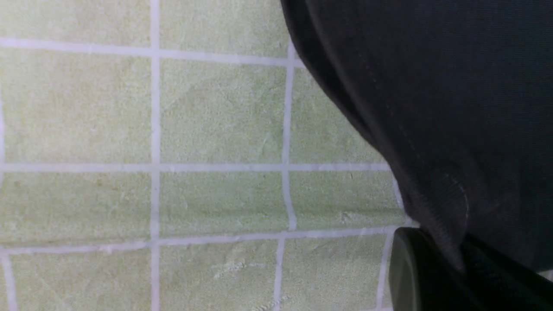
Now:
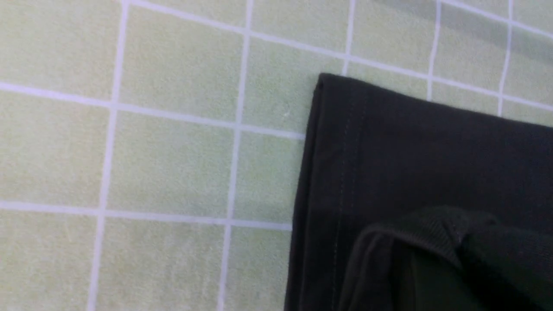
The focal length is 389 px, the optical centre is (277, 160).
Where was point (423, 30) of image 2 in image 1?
out of view
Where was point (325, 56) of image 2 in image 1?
out of view
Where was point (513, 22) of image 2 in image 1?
out of view
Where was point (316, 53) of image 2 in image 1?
out of view
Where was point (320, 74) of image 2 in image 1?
out of view
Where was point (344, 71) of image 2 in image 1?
out of view
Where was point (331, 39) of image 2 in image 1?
out of view
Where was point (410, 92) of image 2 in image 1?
out of view
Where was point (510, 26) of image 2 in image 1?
out of view
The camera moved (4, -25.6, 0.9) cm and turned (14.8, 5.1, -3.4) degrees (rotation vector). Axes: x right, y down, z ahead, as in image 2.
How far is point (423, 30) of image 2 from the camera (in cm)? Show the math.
In image 1: out of view, so can't triangulate
Estimated depth ~ 19.2 cm
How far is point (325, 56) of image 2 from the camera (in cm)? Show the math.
In image 1: out of view, so can't triangulate
Estimated depth ~ 17.4 cm
